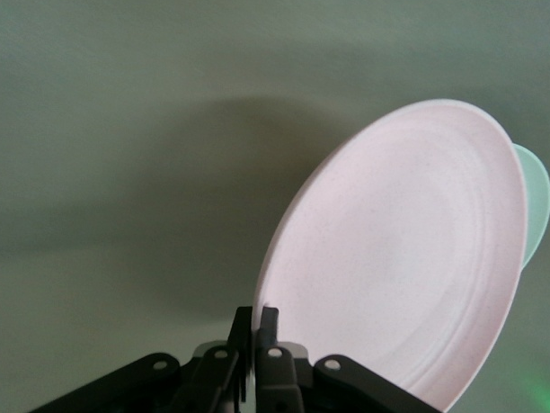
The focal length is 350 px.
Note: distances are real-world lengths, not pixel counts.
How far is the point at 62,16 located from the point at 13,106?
0.216ft

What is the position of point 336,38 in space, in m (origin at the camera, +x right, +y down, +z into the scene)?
(0.045, -0.124, 0.256)

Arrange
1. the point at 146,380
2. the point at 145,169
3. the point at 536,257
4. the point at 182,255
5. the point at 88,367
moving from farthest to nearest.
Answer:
the point at 536,257
the point at 88,367
the point at 182,255
the point at 145,169
the point at 146,380

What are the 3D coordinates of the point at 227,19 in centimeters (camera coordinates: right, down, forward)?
(-3.2, -12.6, 23.5)

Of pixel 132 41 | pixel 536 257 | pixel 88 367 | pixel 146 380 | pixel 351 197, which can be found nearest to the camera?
pixel 146 380

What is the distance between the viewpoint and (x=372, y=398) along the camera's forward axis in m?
0.10

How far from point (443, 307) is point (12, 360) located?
1.139 feet

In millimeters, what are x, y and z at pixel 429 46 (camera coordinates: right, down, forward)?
(123, -127, 275)

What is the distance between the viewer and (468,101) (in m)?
0.30

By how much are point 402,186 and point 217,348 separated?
0.12m

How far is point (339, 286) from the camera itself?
179mm

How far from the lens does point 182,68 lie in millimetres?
240

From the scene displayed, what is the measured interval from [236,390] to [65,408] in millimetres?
53

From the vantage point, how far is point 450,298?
215mm

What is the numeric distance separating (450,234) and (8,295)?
325 millimetres

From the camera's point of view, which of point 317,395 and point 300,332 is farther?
point 300,332

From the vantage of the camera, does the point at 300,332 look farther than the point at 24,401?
No

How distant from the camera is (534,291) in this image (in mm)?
408

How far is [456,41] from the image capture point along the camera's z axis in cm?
27.9

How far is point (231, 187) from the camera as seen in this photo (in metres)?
0.28

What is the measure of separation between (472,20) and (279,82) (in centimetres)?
16.4

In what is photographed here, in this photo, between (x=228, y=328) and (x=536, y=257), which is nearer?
(x=228, y=328)

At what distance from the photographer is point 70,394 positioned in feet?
0.32
